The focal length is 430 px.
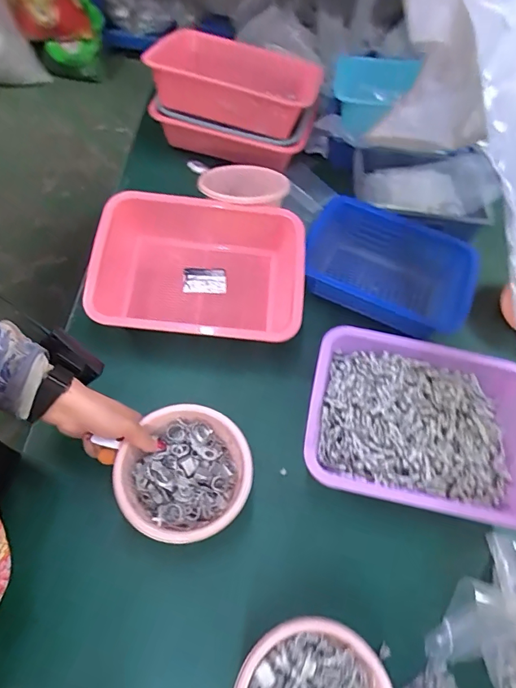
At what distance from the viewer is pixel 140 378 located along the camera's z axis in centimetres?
65.1

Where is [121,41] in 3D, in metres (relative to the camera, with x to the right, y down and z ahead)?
(-0.664, -1.473, 2.085)

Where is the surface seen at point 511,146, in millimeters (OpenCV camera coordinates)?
(107, -83, 180)

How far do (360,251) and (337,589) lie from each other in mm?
543

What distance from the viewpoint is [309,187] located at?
2.772 ft

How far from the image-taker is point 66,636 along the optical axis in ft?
1.739

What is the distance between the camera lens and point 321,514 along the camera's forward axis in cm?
57.7

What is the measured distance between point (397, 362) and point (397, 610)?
1.028 feet

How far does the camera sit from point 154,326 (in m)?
0.600

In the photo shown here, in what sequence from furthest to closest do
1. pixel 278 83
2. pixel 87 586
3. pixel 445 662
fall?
pixel 278 83
pixel 87 586
pixel 445 662

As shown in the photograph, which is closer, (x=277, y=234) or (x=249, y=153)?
(x=277, y=234)

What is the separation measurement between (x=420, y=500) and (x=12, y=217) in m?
1.895

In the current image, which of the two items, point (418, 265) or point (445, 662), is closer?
point (445, 662)

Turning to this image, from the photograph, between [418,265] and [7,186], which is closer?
[418,265]

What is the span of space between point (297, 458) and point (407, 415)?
0.161 meters

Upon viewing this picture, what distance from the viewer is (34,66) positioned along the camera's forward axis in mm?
2017

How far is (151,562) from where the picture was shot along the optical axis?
1.922ft

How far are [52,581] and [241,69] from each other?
0.970 meters

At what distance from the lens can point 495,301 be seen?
2.475ft

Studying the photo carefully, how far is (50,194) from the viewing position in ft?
5.963

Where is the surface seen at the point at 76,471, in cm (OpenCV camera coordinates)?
(-25.8, 18.1, 60.9)

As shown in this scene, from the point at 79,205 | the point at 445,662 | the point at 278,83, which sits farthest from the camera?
the point at 79,205

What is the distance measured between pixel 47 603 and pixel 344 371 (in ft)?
1.599
